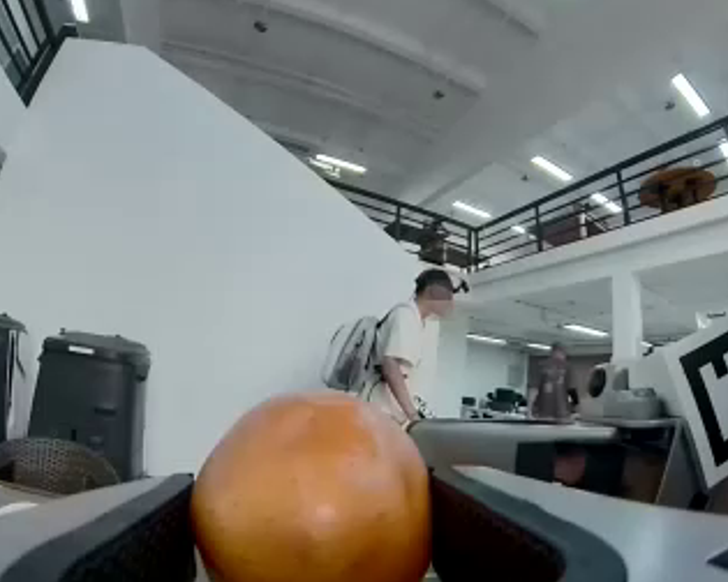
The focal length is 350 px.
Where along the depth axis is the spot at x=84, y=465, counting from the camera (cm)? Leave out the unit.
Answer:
89.0
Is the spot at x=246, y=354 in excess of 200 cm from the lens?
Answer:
yes
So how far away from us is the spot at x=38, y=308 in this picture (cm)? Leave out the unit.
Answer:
182.4
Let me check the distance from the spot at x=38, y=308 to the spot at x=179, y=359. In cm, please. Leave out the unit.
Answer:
111.2
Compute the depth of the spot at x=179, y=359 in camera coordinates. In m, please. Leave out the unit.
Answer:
2.231
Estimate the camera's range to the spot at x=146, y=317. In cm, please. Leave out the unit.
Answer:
217.6
